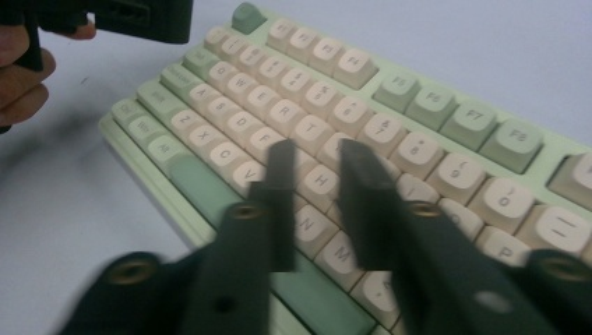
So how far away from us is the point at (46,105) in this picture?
Somewhere near 24.3 centimeters.
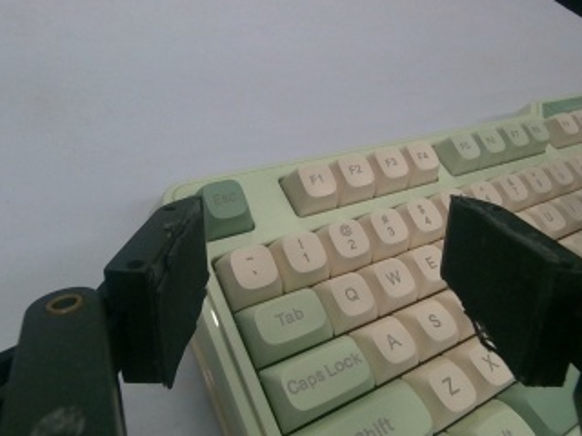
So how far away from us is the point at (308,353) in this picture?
Somewhere near 11.9 centimeters.
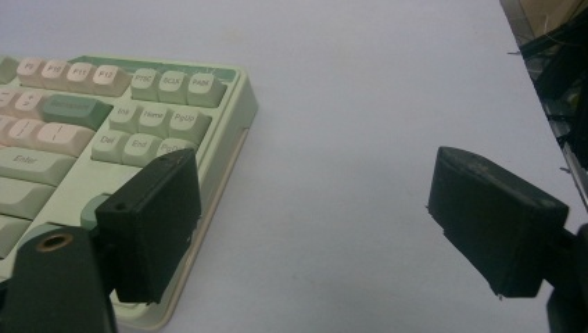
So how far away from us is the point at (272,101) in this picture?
Somewhere near 22.4 centimeters.
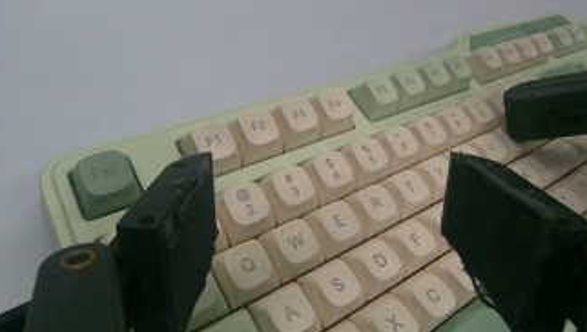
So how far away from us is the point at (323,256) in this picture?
Somewhere near 13.7 centimeters.
